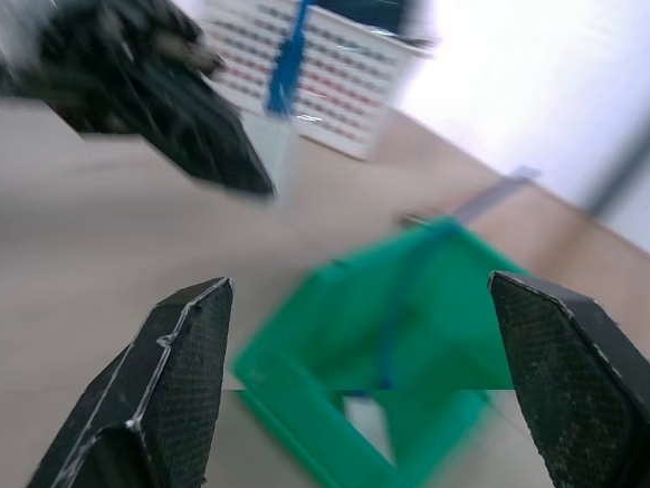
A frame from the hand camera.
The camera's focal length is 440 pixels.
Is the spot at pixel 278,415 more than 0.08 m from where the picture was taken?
Yes.

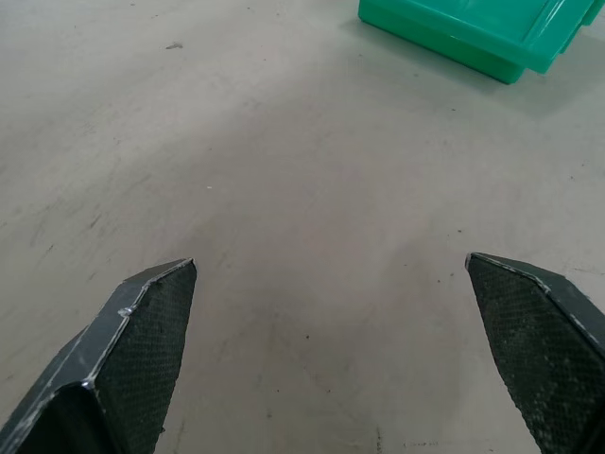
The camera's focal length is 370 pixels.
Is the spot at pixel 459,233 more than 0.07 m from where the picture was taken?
Yes.

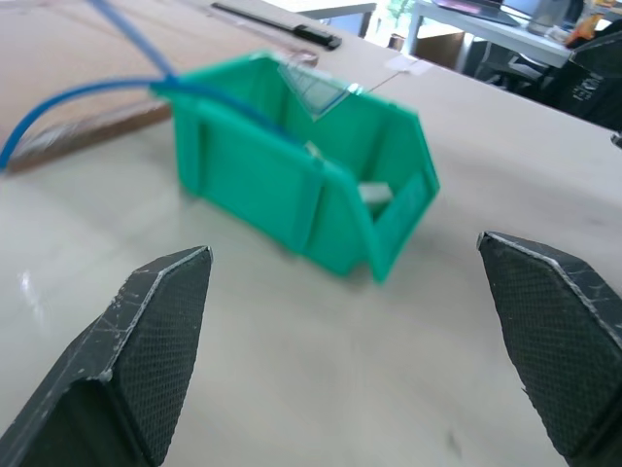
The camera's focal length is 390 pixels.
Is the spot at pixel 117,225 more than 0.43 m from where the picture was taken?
No.

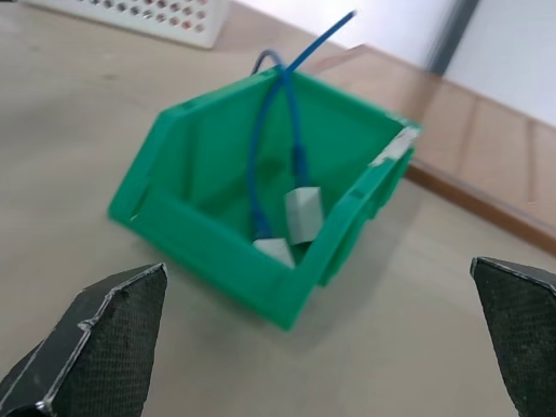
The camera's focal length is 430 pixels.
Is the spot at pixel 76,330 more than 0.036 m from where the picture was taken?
Yes.

